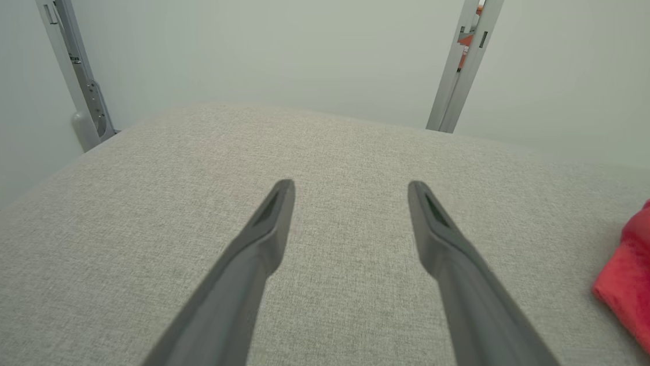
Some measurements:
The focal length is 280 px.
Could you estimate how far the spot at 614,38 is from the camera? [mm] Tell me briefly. The spot at 614,38 has a depth from the camera of 553 millimetres.
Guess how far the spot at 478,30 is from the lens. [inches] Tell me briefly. The distance from the camera to the spot at 478,30 is 23.6 inches.
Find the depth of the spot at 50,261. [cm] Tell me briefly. The distance from the camera to the spot at 50,261 is 21.2 centimetres.
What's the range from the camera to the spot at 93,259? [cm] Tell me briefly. Seen from the camera, the spot at 93,259 lies at a depth of 21.5 centimetres.
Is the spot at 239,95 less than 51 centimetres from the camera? no
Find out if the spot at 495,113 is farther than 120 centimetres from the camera no
